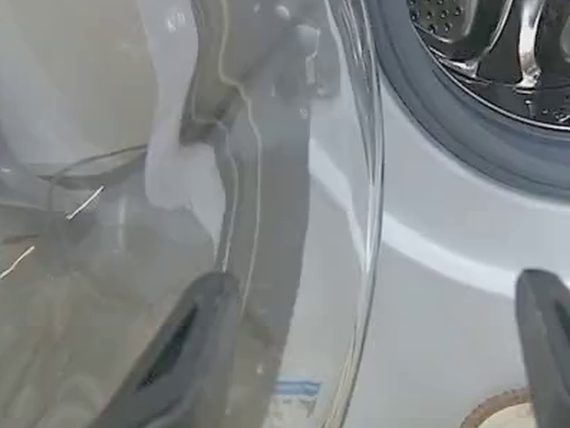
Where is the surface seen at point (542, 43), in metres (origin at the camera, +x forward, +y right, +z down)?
(0.792, 0.297, -0.198)

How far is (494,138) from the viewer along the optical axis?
0.467 meters

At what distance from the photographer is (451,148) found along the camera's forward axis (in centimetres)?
47.6

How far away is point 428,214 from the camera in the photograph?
1.669 ft

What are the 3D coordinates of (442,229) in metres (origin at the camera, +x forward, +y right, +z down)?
(0.514, 0.117, 0.012)

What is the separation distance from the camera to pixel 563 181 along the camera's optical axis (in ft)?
1.550

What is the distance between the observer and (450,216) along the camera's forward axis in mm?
506

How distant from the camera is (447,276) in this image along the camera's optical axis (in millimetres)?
517

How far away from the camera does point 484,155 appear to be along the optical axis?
0.474 m

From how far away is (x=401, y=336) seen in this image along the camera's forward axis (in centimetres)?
56.2

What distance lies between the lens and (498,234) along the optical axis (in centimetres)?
50.7
